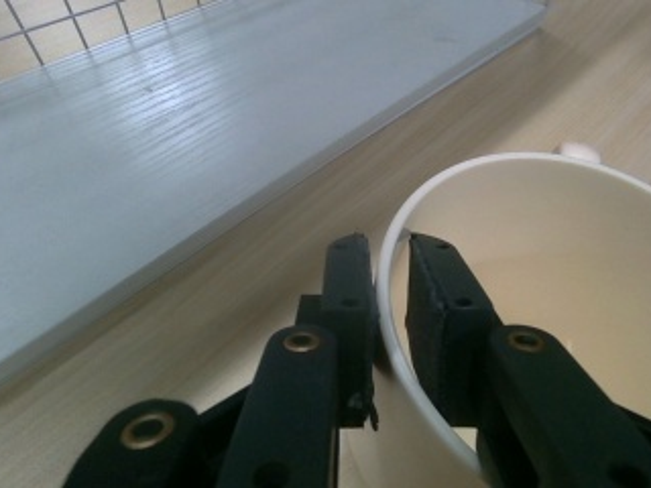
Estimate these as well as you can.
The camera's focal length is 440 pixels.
Depth estimate for point (x=458, y=149), please.
=> ~24.2cm
Find the mug. Give the pixel, then the depth in cm.
=> (x=564, y=306), 16.6cm
Point (x=25, y=257) — depth?
=> ~17.6cm
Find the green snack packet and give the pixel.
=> not in view
